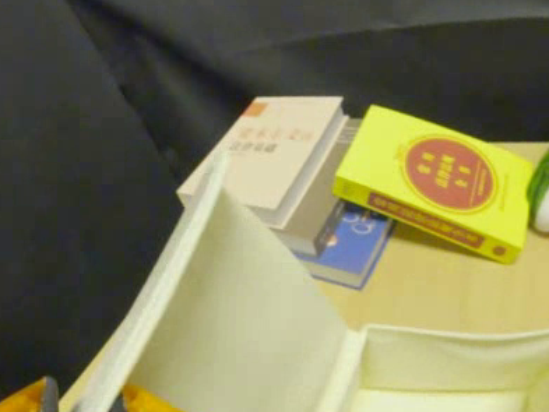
3D dist the spot at pixel 141,221 to the yellow book near 436,180 - 72.3 cm
the spot at pixel 250,85 distance from viewpoint - 88.0 cm
distance from camera to the spot at pixel 411,182 - 56.3 cm
measured depth of the yellow book near 436,180 - 56.7 cm
distance camera to the spot at pixel 418,64 - 74.9 cm
the spot at pixel 243,190 depth estimate - 60.1 cm
